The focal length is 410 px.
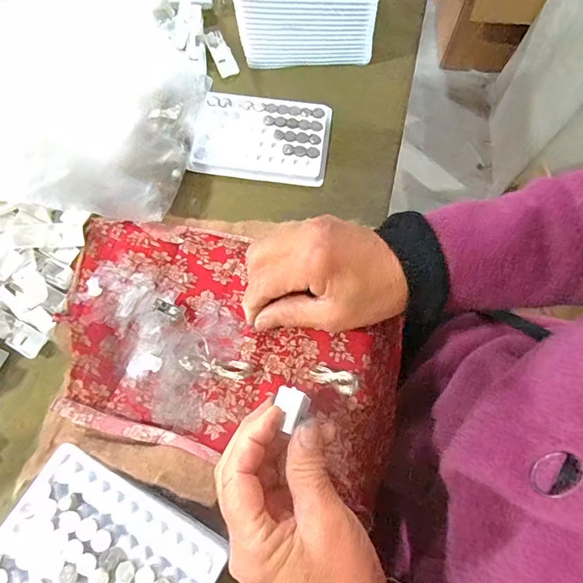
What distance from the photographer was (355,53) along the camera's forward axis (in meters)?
0.42

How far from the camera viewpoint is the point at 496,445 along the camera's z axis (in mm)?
260

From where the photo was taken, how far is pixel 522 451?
24.9cm

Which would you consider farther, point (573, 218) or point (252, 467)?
point (573, 218)

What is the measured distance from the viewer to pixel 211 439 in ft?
0.97

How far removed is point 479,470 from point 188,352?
21.6 cm

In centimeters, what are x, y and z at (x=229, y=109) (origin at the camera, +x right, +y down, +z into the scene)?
(-6.2, -18.1, 40.7)

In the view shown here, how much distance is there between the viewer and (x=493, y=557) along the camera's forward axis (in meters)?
0.24

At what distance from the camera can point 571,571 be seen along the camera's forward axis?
200 millimetres

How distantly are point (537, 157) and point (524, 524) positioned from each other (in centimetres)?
105.6

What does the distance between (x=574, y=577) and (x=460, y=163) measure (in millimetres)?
1300

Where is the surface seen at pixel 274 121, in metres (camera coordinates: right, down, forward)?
(-0.016, -0.165, 0.398)

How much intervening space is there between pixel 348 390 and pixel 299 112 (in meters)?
0.28

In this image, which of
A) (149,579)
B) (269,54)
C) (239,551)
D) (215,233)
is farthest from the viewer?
(269,54)

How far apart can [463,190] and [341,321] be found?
3.822 feet

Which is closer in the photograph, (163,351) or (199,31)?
(163,351)

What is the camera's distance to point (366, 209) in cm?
37.2

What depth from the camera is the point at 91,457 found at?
0.905 feet

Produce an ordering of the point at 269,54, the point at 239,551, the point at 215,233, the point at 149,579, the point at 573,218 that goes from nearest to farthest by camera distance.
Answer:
the point at 239,551 → the point at 149,579 → the point at 573,218 → the point at 215,233 → the point at 269,54

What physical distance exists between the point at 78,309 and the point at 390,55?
0.40m

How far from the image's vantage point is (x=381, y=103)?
1.389 ft

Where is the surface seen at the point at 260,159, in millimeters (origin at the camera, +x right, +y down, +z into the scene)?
(-29, -124, 386)
